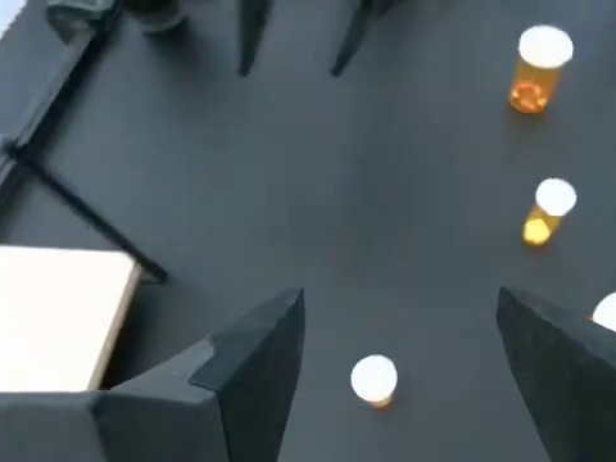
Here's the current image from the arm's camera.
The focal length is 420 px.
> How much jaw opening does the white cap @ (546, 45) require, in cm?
5cm
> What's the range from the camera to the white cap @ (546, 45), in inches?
15in
